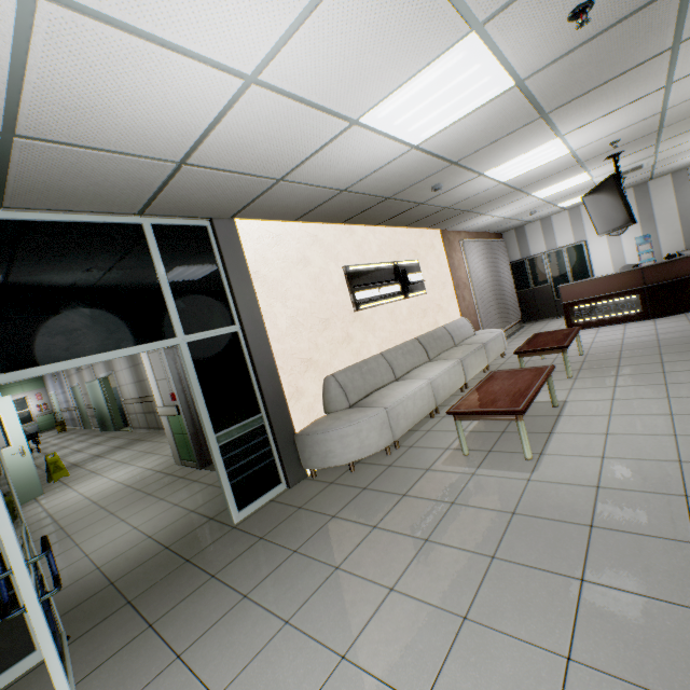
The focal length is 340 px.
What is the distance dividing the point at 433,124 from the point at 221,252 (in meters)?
2.56

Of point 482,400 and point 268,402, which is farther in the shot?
point 268,402

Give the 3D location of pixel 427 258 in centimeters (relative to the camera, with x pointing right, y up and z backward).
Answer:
(185, 195, -775)

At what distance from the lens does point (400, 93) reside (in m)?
2.55

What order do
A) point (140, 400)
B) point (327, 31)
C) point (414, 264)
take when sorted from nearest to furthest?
point (327, 31) → point (414, 264) → point (140, 400)

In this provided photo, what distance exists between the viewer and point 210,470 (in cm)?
559

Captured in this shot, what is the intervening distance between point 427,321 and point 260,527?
17.0 feet

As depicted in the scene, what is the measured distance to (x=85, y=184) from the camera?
263 centimetres

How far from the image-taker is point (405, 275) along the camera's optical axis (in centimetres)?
668

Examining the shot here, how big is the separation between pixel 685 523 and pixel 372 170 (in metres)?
3.92

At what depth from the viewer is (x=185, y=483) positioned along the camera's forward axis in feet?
17.4

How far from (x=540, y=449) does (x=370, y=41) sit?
368 centimetres

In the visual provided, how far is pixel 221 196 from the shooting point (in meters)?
3.45

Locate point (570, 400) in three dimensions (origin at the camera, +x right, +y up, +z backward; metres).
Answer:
(2.95, -0.72, -4.50)

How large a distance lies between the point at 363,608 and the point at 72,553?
3818 millimetres

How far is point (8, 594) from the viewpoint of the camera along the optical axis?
1.95 metres

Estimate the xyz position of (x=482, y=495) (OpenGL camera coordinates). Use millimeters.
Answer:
(1196, -1309, -3002)

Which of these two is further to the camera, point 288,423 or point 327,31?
point 288,423

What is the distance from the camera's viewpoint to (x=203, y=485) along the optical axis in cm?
501

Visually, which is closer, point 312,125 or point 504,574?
point 504,574

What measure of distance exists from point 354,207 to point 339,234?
0.72 meters

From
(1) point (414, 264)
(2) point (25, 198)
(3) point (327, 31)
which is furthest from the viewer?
(1) point (414, 264)

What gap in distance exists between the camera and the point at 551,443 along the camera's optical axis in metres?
3.55
